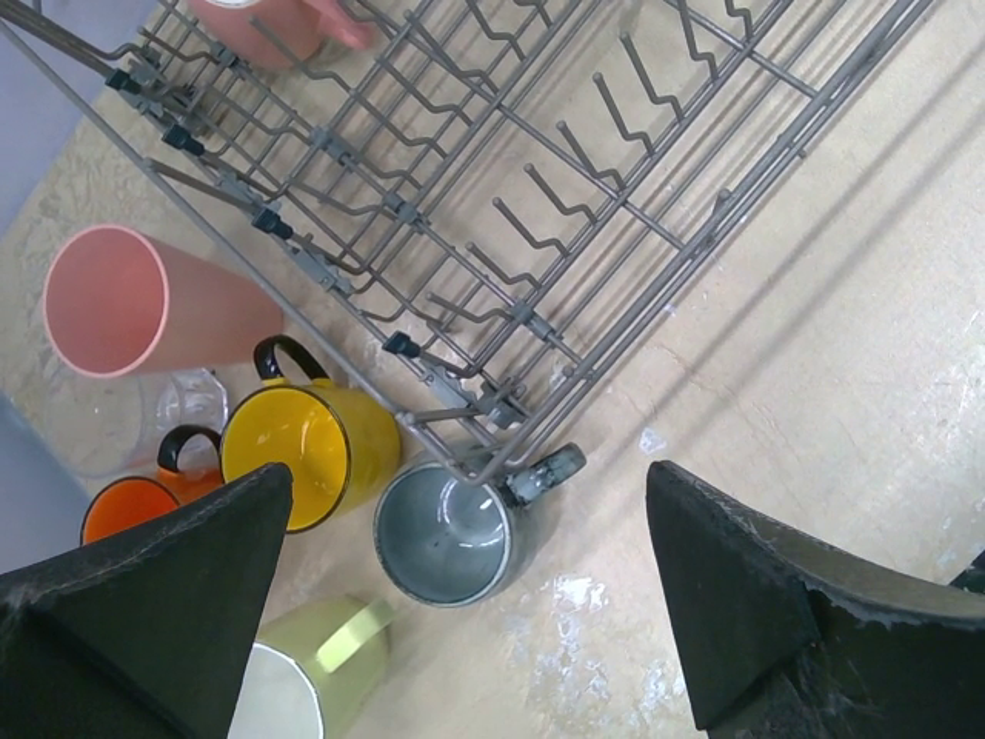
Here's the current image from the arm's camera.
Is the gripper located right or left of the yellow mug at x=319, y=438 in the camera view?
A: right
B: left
A: right

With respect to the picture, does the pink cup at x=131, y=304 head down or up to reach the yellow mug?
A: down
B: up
A: down

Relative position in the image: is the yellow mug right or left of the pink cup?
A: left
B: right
B: right

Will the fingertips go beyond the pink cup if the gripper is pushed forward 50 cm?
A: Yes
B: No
A: Yes

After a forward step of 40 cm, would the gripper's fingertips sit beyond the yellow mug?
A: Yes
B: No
A: Yes

